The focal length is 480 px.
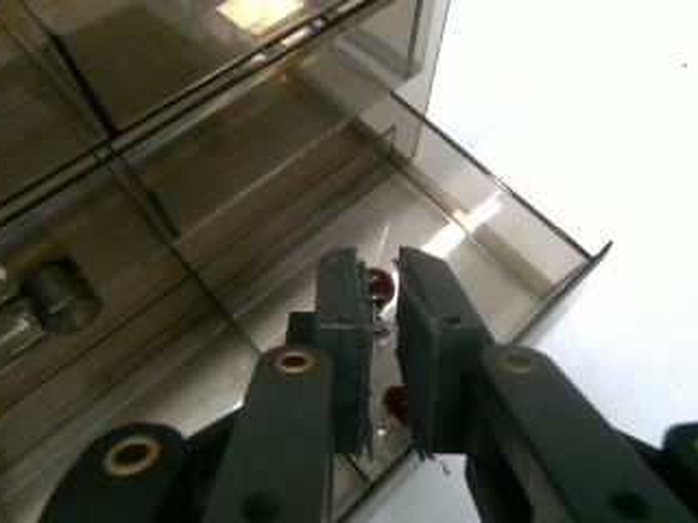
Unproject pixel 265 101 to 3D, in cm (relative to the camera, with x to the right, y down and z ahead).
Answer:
(-1.6, -3.1, 9.2)

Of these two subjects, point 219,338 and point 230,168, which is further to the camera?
point 219,338

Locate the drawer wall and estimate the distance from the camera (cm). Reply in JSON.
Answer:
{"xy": [509, 234], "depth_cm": 13.3}

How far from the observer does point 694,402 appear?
130 mm

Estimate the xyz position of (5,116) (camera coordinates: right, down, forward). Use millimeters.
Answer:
(-44, -19, 58)

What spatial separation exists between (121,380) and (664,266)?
0.16 metres

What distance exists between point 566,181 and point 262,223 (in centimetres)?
10.3

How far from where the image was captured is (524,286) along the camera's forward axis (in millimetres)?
140

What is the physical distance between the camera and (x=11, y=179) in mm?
64

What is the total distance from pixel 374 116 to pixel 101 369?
98mm

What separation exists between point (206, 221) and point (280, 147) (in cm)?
2.3

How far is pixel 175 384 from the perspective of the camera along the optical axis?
0.12 m

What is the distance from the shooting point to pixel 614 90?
0.594 feet

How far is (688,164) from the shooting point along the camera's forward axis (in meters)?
0.17

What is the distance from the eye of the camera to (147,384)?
0.12 m

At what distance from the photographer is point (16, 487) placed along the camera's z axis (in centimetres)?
11.1

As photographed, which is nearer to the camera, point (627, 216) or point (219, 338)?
point (219, 338)

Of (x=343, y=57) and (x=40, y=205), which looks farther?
(x=343, y=57)
